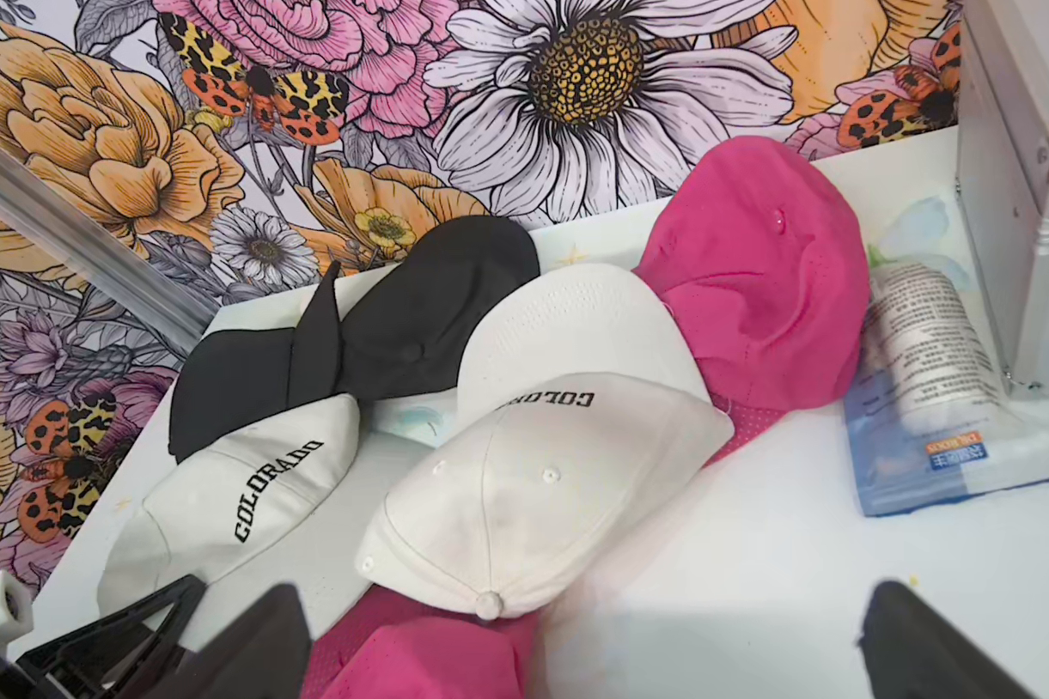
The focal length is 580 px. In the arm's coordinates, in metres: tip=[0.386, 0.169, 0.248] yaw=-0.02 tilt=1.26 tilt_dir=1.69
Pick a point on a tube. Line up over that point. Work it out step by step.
Tube: pixel (936, 378)
Going straight down, the gripper lands: below the picture
Offset right in the picture ~ 0.105 m
Offset up in the picture ~ 0.143 m
Picture right, in the arm's axes = (cos(yaw), sin(yaw)) = (cos(-0.02), sin(-0.02)) = (1.000, -0.020)
Picture up, in the arm's axes = (-sin(yaw), cos(yaw)) = (0.020, 1.000)
Move = offset right * picture right + offset up * picture up = 0.105 * (1.000, -0.020) + 0.143 * (0.020, 1.000) = (0.108, 0.141) m
New position = tip + move = (0.386, 0.169) + (0.108, 0.141) = (0.494, 0.310) m
Length of the move = sqrt(0.108**2 + 0.141**2) = 0.178 m
Lined up already (within 0.02 m)? 0.178 >= 0.02, so no
